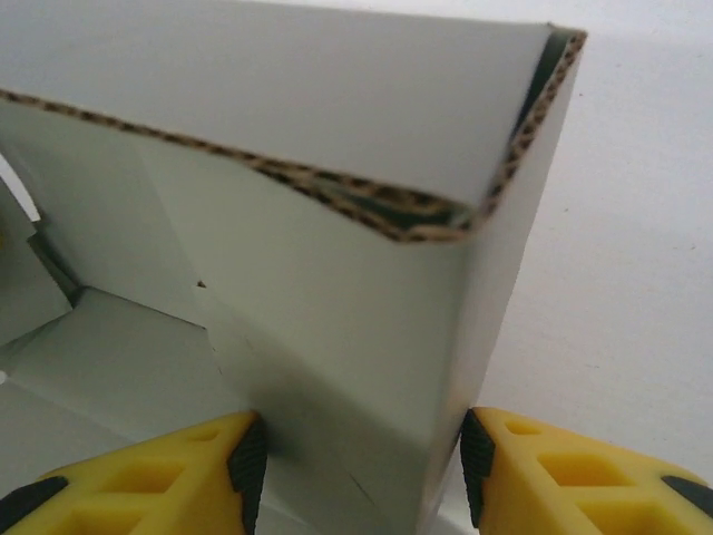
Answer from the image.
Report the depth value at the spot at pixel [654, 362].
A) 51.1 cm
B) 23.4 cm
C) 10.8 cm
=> C
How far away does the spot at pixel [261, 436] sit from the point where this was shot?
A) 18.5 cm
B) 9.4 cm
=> B
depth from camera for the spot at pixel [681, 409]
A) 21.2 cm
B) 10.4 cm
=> B
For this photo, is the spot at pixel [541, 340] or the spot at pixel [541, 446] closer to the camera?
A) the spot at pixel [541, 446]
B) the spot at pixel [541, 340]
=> A
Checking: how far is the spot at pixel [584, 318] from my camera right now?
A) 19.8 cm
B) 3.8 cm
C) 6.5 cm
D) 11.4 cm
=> D
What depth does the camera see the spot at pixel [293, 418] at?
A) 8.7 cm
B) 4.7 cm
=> A
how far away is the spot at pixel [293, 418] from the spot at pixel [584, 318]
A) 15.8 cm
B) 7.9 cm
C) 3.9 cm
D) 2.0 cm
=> B
